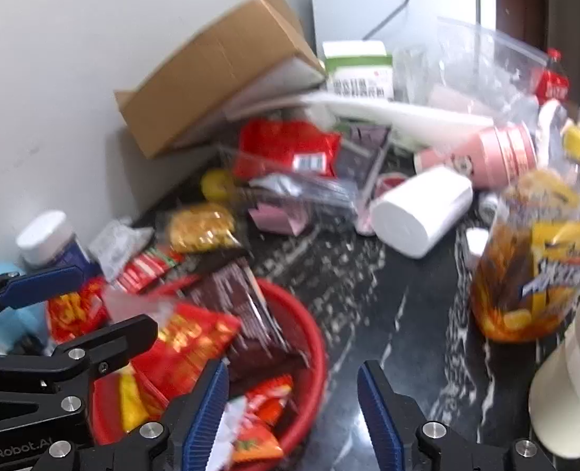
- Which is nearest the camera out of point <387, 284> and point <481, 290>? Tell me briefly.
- Point <481, 290> is nearer the lens.
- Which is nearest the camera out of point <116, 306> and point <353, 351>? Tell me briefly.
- Point <116, 306> is nearer the lens.
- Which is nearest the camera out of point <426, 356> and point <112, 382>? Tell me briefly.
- Point <112, 382> is nearer the lens.
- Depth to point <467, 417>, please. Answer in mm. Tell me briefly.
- It's 197 mm away.
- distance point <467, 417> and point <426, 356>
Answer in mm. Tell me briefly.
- About 66 mm, straight-line.
